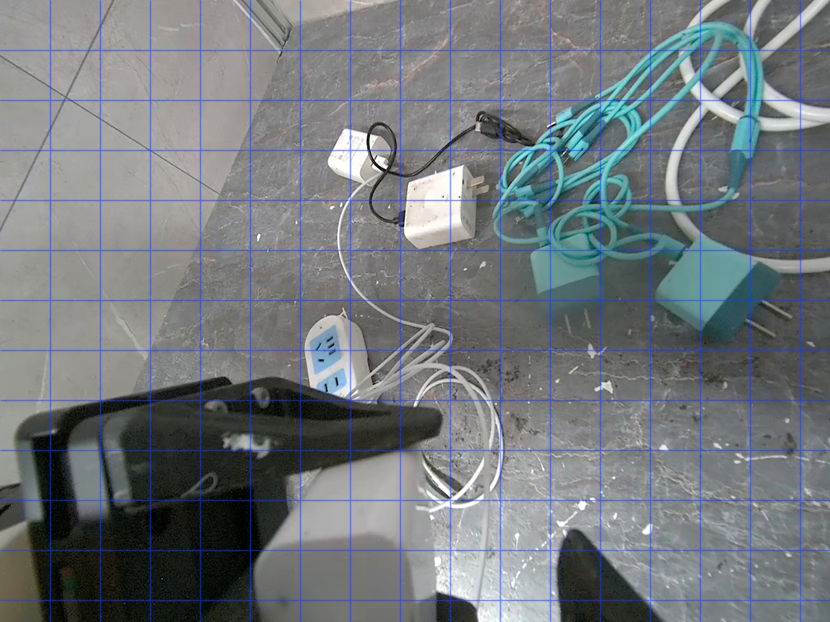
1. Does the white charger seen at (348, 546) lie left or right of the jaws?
Left
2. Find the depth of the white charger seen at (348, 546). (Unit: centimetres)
6.5 centimetres
